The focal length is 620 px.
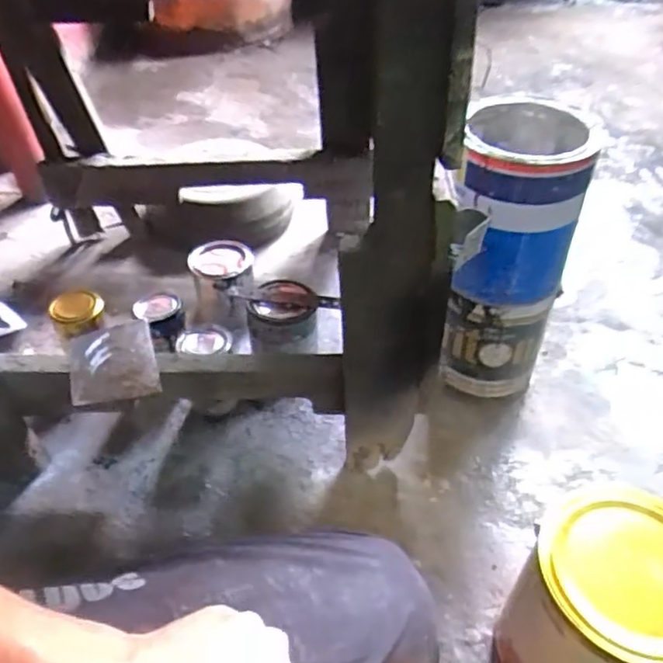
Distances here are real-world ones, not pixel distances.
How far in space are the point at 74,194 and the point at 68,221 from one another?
9.7cm

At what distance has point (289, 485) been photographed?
832mm

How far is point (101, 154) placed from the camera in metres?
1.052

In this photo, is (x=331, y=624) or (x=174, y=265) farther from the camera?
(x=174, y=265)

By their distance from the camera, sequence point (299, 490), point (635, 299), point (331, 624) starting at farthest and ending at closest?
point (635, 299) > point (299, 490) > point (331, 624)

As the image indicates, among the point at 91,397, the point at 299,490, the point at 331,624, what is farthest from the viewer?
the point at 299,490

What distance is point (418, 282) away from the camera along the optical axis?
23.57 inches

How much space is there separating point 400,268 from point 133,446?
1.610ft

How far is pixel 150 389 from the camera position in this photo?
72.2cm

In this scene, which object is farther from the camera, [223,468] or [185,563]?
[223,468]

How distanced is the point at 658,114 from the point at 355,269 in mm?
1477

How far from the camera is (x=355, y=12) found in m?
0.989

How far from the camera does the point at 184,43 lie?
195.4 centimetres

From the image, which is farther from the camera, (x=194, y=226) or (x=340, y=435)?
(x=194, y=226)

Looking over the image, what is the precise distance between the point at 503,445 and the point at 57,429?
62.9 cm

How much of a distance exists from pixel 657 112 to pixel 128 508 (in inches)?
65.18

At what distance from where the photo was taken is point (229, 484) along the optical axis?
0.834 m

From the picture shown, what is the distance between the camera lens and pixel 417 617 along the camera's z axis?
49.6cm

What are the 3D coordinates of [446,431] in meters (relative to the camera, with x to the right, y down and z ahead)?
(0.162, 0.141, 0.883)

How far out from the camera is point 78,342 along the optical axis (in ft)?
2.502

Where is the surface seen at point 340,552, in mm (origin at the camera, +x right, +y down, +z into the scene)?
(7, 178, 503)

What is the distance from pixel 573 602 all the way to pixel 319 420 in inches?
17.56

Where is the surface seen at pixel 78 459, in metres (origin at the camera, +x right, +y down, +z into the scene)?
(-0.350, 0.177, 0.863)
